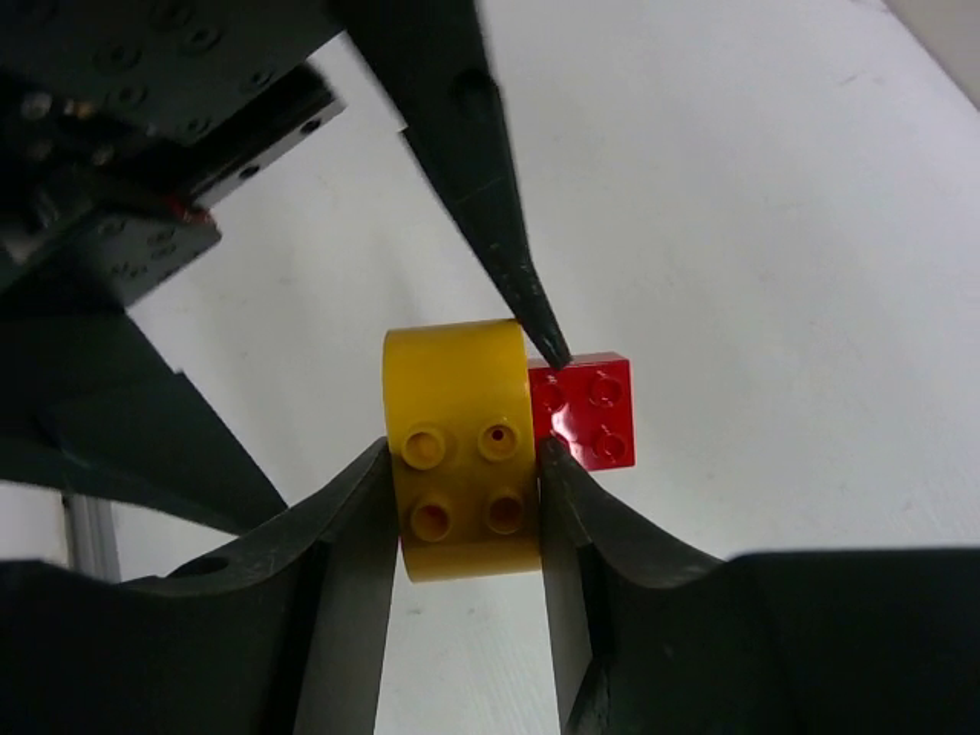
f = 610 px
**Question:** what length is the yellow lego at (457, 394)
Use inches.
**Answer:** about 2.2 inches

